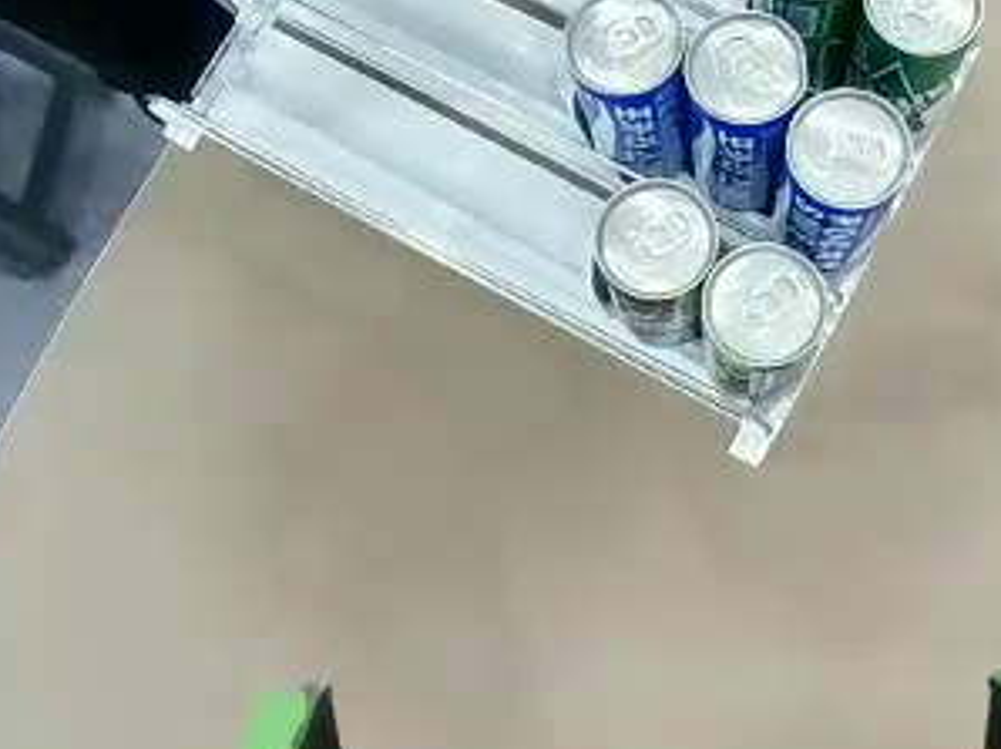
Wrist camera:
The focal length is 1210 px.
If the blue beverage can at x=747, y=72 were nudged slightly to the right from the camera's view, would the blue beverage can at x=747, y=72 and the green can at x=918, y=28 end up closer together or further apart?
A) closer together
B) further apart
A

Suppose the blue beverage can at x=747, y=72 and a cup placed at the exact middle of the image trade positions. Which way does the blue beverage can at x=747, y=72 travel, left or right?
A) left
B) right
A

